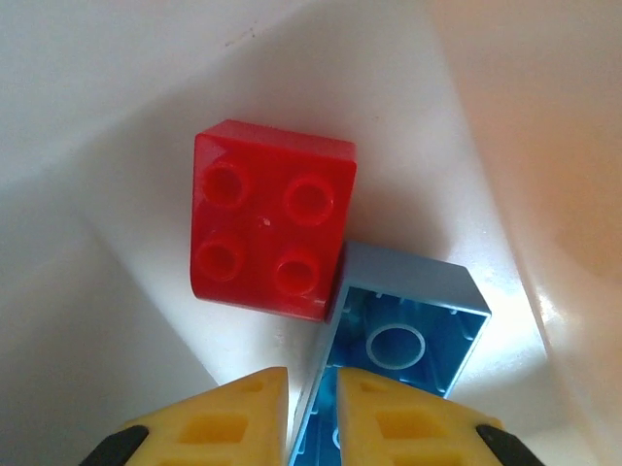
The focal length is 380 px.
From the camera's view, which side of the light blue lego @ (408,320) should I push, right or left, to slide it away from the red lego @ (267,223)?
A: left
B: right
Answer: A
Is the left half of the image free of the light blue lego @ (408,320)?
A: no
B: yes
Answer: B
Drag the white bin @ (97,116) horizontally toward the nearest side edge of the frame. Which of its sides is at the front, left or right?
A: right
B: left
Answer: B
